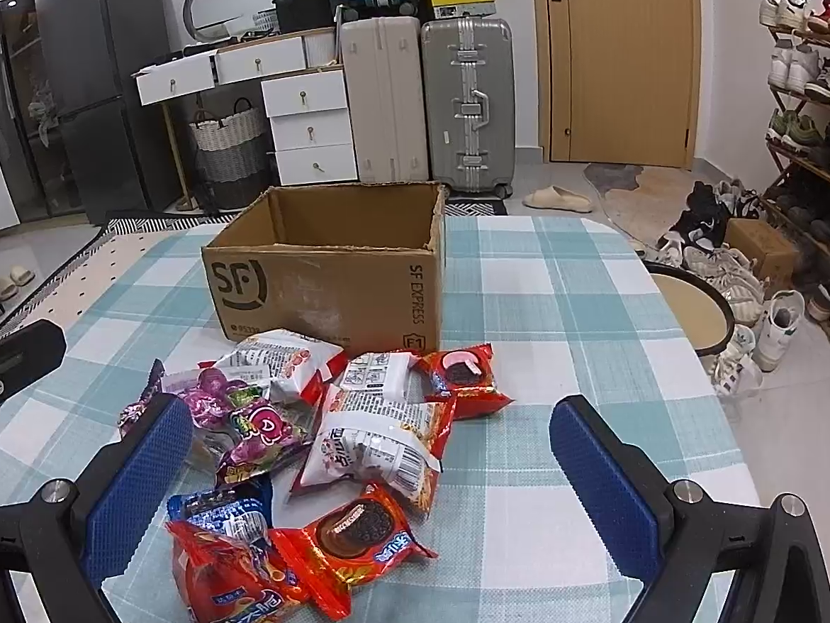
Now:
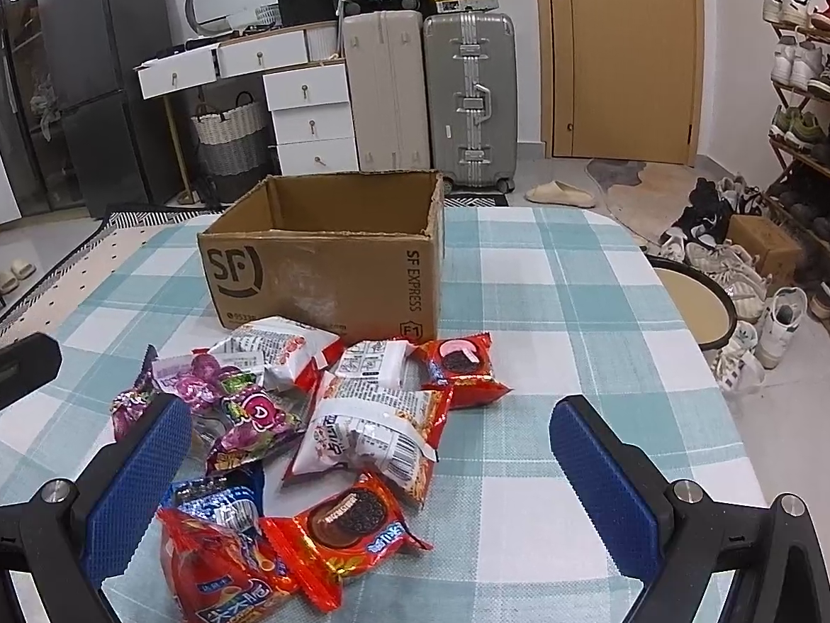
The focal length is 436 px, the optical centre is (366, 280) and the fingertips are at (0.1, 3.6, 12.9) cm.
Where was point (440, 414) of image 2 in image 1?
[444, 425]
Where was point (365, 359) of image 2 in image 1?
[369, 371]
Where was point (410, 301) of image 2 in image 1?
[413, 314]
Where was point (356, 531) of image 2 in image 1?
[364, 542]
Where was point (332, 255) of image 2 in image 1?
[337, 269]
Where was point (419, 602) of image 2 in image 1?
[426, 609]
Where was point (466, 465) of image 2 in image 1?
[470, 475]
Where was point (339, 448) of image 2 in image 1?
[346, 461]
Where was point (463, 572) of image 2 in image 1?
[468, 579]
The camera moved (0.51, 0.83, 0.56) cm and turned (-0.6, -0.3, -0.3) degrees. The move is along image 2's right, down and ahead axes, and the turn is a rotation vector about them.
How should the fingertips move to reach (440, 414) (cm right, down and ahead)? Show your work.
Match in image 1: (444, 425)
Lens distortion: small
Corrected for the turn = (444, 425) rotated by (0.6, 0.3, 0.3) degrees = (445, 420)
Parallax in y = 420 - 414 = 6 px, too small to triangulate
Depth ≈ 31.2 cm
Right of the camera ≈ 5.5 cm
Down from the camera ≈ 10.0 cm
Offset = (right, down, depth) - fingertips = (5.5, 10.0, 31.2) - (0.1, 3.6, 12.9) = (5.4, 6.4, 18.3) cm
Between the fingers? no
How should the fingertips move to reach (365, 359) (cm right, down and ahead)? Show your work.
Match in image 1: (369, 371)
Lens distortion: small
Corrected for the turn = (369, 371) rotated by (0.6, 0.3, 0.3) degrees = (371, 366)
Parallax in y = 366 - 359 = 7 px, too small to triangulate
Depth ≈ 37.1 cm
Right of the camera = (x - centre x) × depth / focal length = (365 - 366) × 37.1 / 436 = -0.1 cm
Down from the camera = (y - centre y) × depth / focal length = (359 - 280) × 37.1 / 436 = 6.7 cm
Offset = (right, down, depth) - fingertips = (-0.1, 6.7, 37.1) - (0.1, 3.6, 12.9) = (-0.2, 3.1, 24.2) cm
Between the fingers? no
